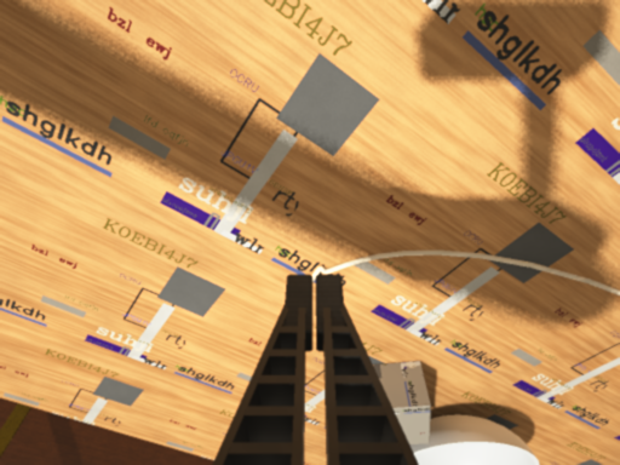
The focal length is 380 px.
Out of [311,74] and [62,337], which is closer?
[311,74]

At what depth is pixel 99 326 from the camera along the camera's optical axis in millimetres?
288

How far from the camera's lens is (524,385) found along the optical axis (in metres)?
0.33

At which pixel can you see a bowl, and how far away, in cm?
[471,453], 38.9 cm

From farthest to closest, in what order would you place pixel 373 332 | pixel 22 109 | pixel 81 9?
1. pixel 373 332
2. pixel 22 109
3. pixel 81 9

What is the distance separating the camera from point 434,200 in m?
0.21

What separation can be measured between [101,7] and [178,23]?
0.03 metres

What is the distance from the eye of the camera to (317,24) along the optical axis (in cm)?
16.2

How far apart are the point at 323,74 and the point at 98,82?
0.347 feet

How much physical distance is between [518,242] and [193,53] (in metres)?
0.21

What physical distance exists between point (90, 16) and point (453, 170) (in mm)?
185

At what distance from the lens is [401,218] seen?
223 millimetres

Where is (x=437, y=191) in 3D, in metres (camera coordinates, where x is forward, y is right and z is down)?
(0.211, 0.071, -0.023)

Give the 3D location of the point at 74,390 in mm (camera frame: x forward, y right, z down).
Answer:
(344, -213, 143)

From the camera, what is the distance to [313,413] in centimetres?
36.1

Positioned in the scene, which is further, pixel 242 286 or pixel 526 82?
pixel 242 286

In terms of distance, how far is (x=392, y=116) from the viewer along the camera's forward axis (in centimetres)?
18.6

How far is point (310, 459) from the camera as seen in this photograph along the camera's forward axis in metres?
0.42
